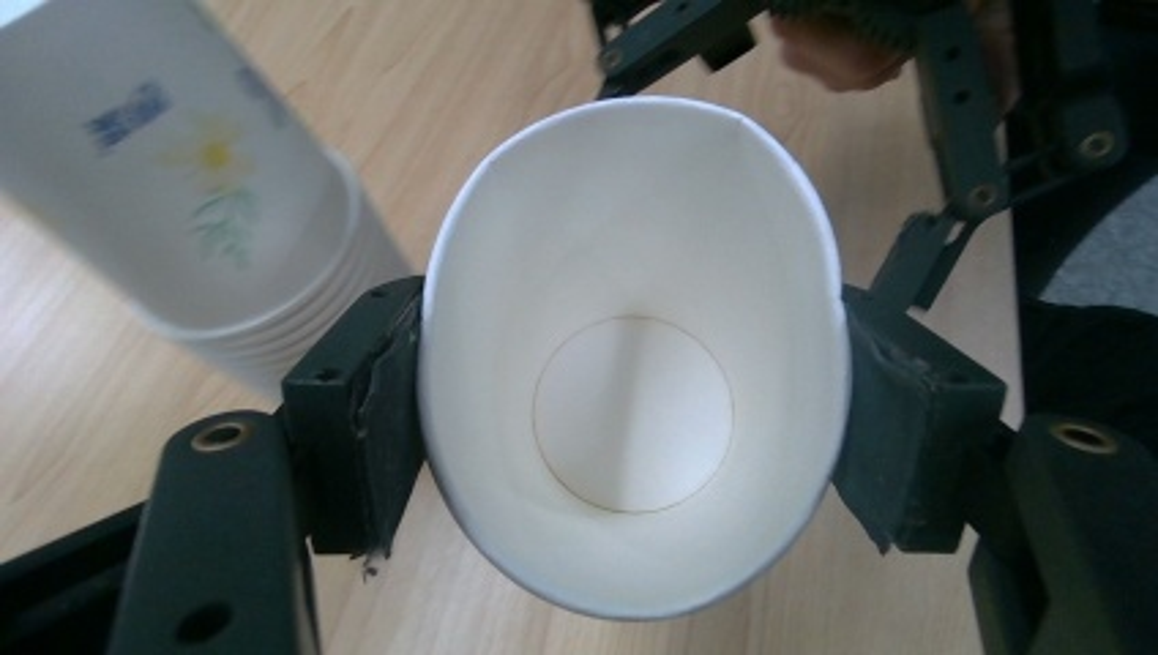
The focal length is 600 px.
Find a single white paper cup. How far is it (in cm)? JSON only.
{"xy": [629, 356], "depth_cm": 13.8}
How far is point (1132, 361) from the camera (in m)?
0.281
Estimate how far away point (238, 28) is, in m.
0.388
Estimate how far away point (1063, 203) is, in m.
0.361
